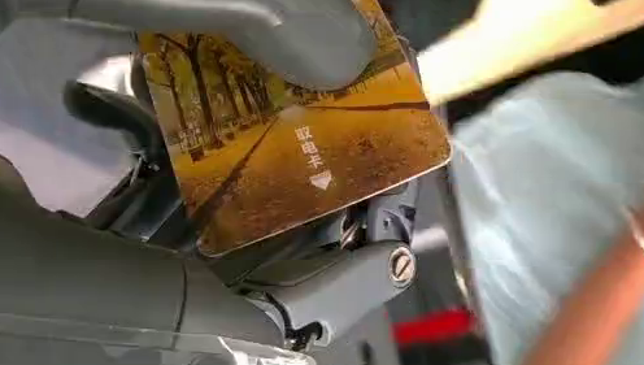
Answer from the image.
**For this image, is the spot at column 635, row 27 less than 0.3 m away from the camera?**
No

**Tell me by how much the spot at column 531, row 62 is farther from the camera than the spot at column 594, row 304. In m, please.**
0.114 m

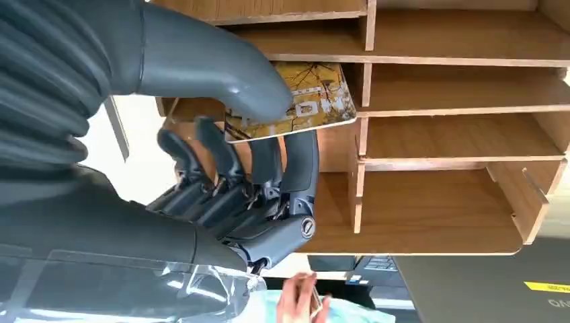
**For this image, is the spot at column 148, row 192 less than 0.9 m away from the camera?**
Yes

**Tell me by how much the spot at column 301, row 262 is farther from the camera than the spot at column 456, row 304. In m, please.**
0.256 m

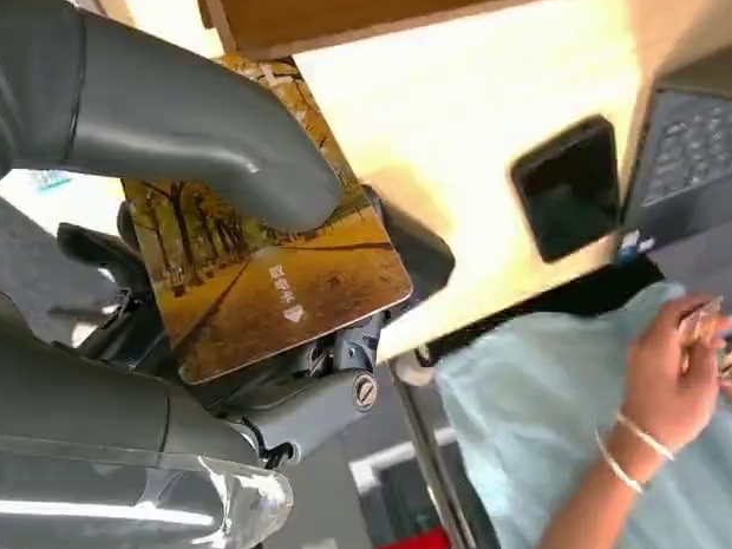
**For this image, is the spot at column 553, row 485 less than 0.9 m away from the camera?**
Yes

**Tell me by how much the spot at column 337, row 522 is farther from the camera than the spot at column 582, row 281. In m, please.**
0.334 m

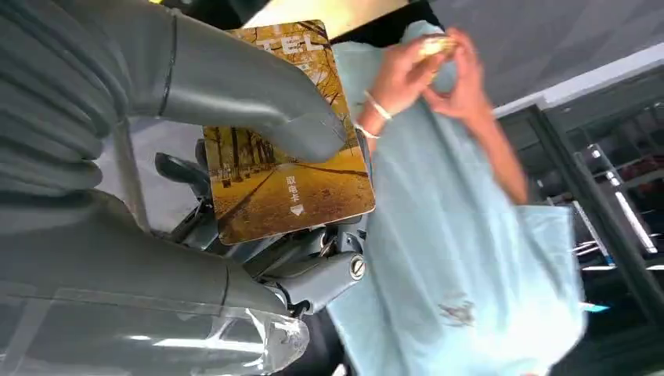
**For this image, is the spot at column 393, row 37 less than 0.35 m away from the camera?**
No

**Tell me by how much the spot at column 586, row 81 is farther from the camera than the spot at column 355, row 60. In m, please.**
2.931 m

